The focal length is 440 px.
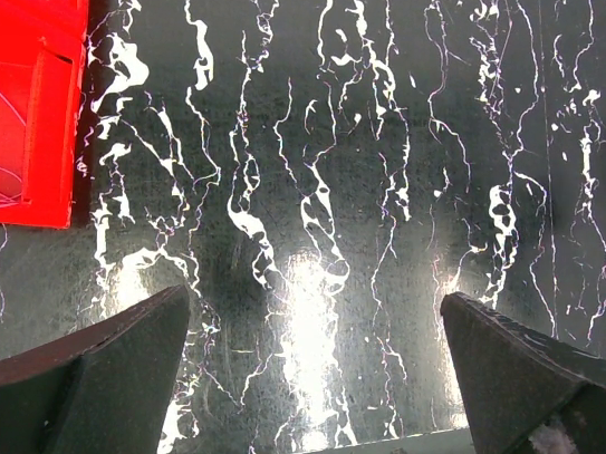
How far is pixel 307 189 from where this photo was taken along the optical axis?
33.7cm

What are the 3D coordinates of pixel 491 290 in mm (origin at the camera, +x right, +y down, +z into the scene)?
(161, 54, 362)

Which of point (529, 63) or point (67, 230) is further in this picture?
point (529, 63)

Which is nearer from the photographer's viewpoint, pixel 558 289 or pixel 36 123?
pixel 36 123

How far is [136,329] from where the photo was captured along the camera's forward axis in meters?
0.107

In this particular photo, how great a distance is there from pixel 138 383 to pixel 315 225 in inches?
9.32

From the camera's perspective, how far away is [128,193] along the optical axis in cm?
31.2

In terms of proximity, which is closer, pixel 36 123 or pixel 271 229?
pixel 36 123

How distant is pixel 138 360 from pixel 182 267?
0.212 meters

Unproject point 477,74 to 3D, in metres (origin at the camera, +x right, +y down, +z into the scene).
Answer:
(0.151, -0.133, 0.375)

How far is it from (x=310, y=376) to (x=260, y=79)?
0.229 metres

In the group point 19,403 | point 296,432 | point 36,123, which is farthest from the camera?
point 296,432

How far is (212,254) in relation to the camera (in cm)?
31.9

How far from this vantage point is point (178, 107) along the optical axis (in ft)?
1.060

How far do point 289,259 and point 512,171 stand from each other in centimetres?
21.2

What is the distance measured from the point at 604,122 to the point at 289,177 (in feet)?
1.010

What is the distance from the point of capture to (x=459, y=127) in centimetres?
36.7

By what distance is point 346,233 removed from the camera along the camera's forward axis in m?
0.340

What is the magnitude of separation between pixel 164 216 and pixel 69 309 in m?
0.088

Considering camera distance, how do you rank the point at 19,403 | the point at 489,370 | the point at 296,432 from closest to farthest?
the point at 19,403 < the point at 489,370 < the point at 296,432

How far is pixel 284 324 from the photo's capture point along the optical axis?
0.326 m

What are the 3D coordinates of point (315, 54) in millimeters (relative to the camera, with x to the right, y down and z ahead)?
(10, -136, 347)

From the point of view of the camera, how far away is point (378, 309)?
0.341 m
